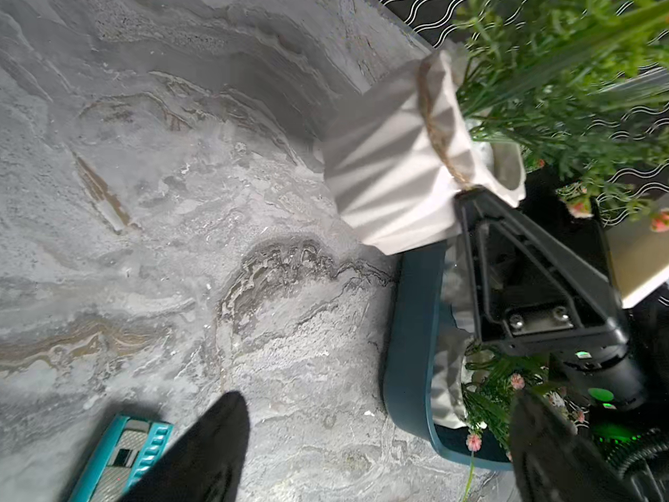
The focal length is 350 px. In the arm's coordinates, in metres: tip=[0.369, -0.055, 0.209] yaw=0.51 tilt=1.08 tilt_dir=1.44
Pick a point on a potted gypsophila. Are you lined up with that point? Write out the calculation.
Potted gypsophila: pixel (552, 106)
Going straight down, the gripper lands at: (147, 371)
Offset right in the image ≈ 0.087 m
Offset up in the image ≈ 0.117 m
Image right, in the arm's axes = (cos(yaw), sin(yaw)) = (cos(0.51), sin(0.51)) = (0.873, 0.488)
Image up, in the arm's axes = (-sin(yaw), cos(yaw)) = (-0.488, 0.873)
Move = offset right × image right + offset up × image up = 0.087 × (0.873, 0.488) + 0.117 × (-0.488, 0.873) = (0.019, 0.145) m
New position = tip + move = (0.369, -0.055) + (0.019, 0.145) = (0.388, 0.090) m
Distance to move = √(0.019² + 0.145²) = 0.146 m
Lined up (within 0.02 m)? 0.146 ≥ 0.02, so no
